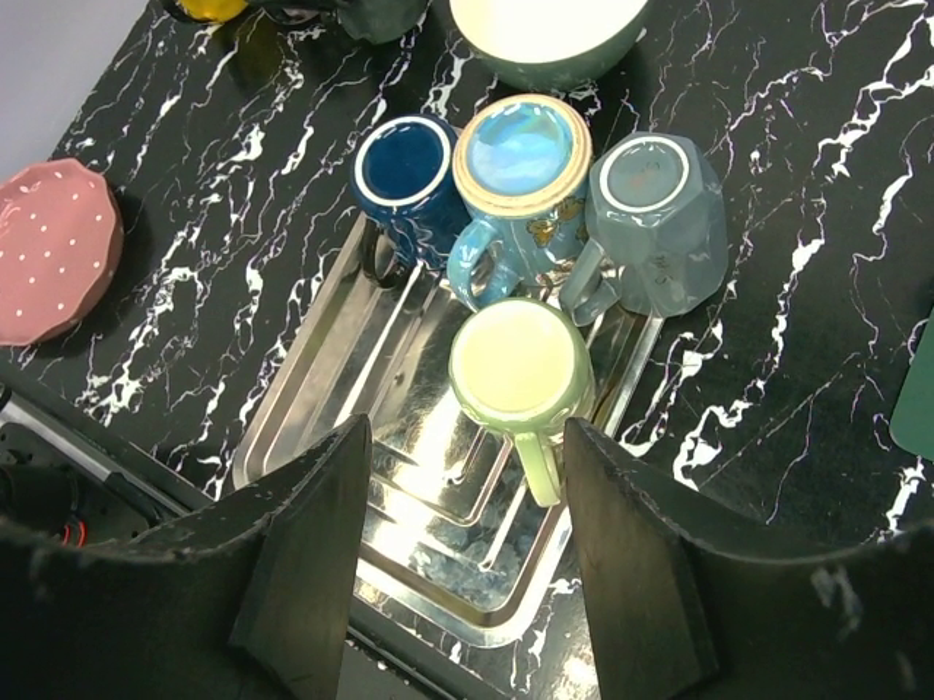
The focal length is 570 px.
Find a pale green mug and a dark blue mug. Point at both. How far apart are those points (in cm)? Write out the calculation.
Pale green mug: pixel (518, 365), depth ≈ 33.0 cm
Dark blue mug: pixel (409, 168), depth ≈ 39.0 cm
Gap in the image plane ≈ 15.1 cm
Depth gap = 39.0 − 33.0 = 6.0 cm
Total distance = √(gap in the image plane² + depth gap²) = √(15.1² + 6.0²) = 16.2 cm
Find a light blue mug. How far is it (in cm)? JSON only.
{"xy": [518, 153], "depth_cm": 33.6}
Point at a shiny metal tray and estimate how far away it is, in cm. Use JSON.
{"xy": [313, 394], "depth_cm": 45.6}
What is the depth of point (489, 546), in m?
0.395
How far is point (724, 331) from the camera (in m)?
0.393
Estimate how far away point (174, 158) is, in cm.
56.1
